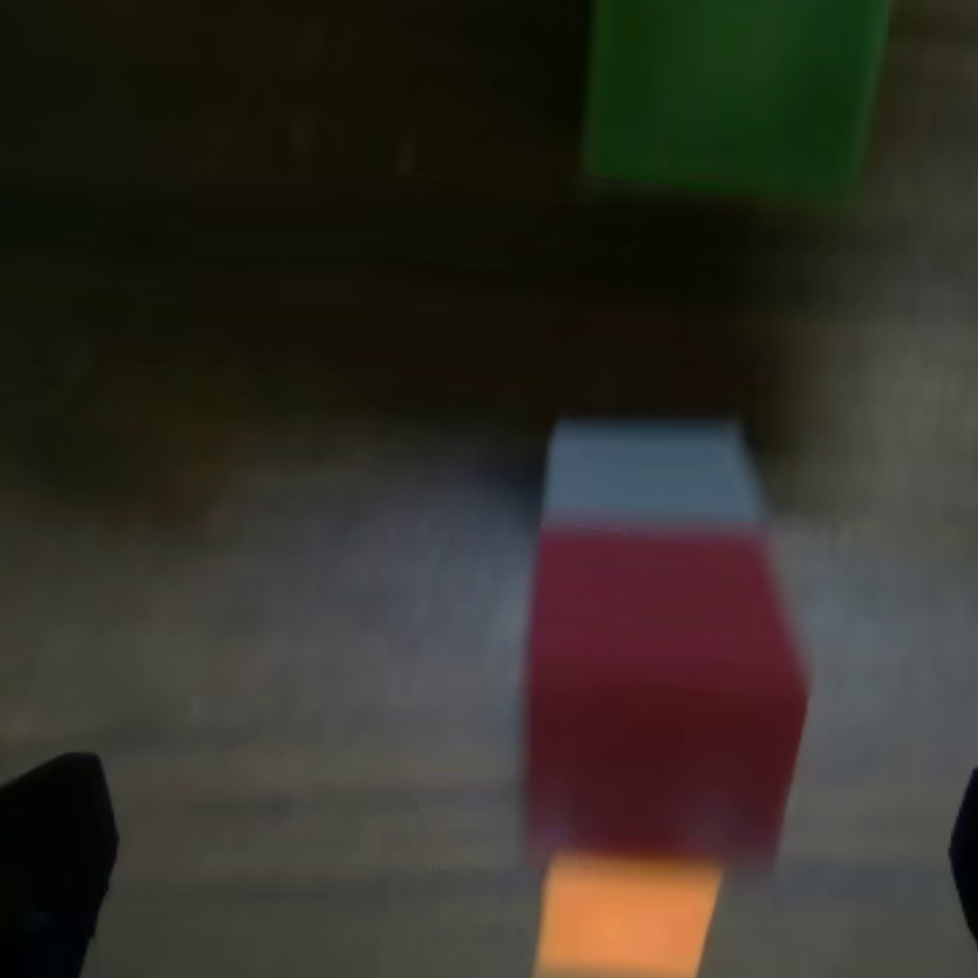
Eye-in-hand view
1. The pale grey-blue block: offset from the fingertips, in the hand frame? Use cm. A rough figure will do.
right: 1 centimeter, up: 3 centimeters, forward: 3 centimeters
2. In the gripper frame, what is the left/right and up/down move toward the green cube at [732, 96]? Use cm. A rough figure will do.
right: 2 centimeters, up: 7 centimeters
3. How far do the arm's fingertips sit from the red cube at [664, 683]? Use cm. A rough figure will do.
approximately 3 centimeters
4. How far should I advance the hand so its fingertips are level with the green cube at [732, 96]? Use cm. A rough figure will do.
approximately 2 centimeters
